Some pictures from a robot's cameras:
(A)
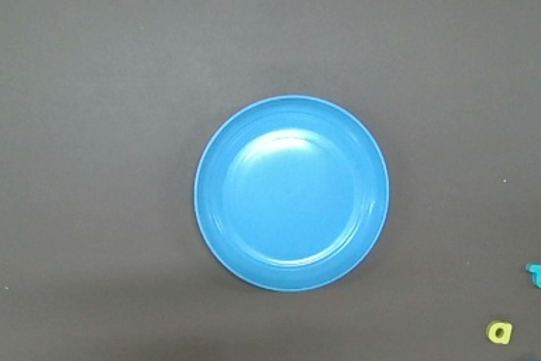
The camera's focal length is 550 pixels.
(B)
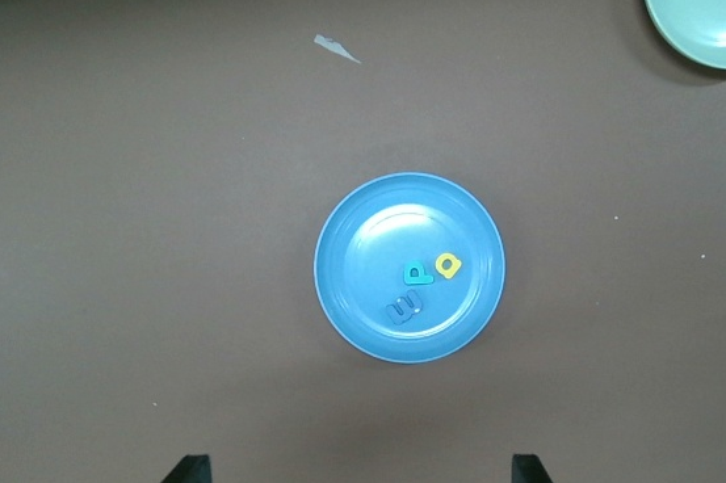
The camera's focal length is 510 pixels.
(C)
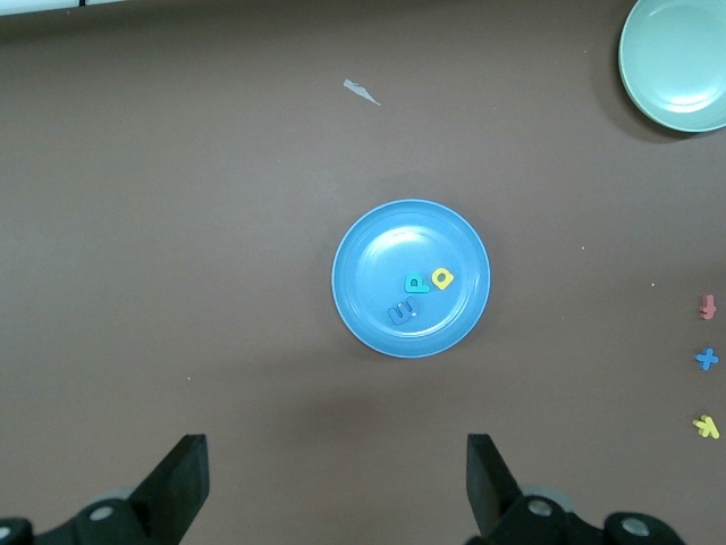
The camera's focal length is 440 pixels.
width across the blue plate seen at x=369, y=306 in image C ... 0.196 m
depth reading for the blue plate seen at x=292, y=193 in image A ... 0.565 m
